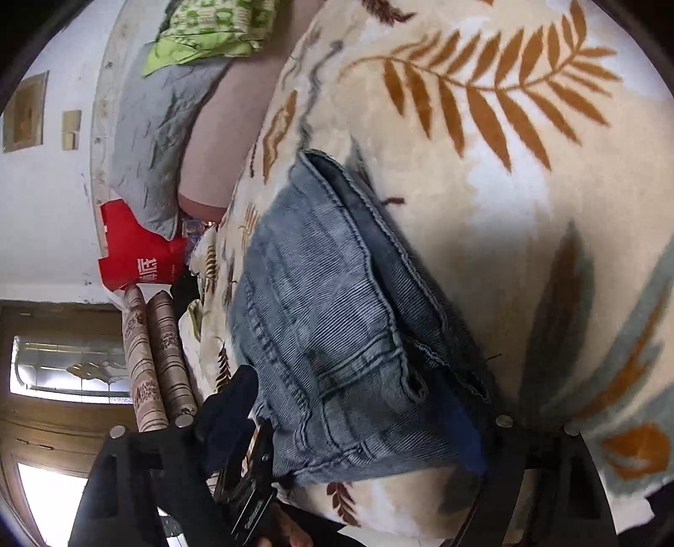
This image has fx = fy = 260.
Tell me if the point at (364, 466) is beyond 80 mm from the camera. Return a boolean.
True
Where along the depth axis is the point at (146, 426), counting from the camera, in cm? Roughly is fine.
46 cm
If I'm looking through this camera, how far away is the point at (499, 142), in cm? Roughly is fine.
8 cm
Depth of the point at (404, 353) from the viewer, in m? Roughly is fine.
0.10 m
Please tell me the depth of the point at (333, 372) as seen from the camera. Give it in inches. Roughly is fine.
5 in
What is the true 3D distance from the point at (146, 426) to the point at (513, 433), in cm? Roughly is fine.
75 cm
